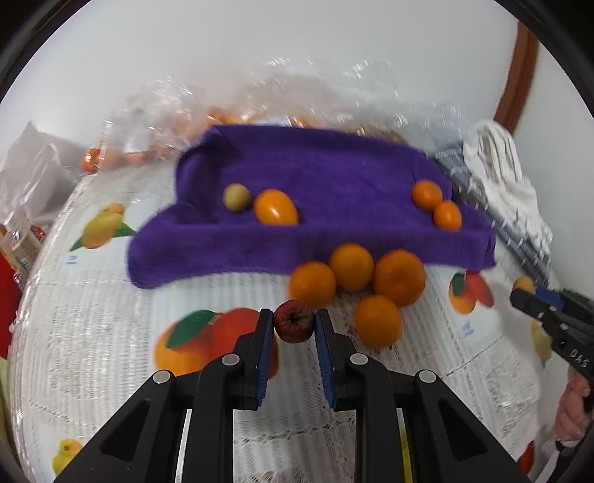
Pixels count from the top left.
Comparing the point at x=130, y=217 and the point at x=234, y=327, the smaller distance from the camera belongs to the point at x=234, y=327.
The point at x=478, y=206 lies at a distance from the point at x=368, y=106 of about twenty-five centimetres.
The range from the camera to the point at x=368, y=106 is thirty centimetres.
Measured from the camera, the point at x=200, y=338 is thirteen centimetres away.
